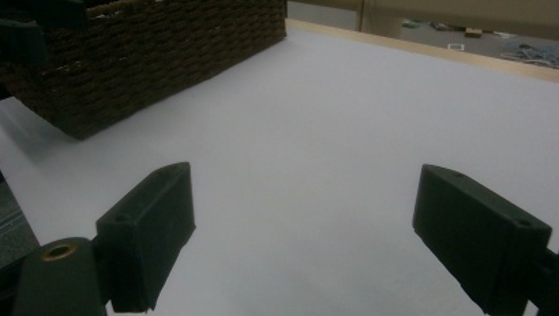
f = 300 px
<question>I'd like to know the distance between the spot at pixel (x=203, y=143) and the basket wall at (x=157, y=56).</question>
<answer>0.140 m</answer>
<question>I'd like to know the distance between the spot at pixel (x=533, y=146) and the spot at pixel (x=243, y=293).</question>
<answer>0.288 m</answer>
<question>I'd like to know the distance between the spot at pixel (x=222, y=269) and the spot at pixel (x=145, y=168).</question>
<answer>0.142 m</answer>
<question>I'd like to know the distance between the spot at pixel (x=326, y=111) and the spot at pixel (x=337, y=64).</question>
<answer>0.127 m</answer>
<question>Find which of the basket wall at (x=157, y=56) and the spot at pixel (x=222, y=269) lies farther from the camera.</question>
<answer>the basket wall at (x=157, y=56)</answer>
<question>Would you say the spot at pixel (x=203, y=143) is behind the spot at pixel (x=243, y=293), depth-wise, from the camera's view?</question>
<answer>yes</answer>
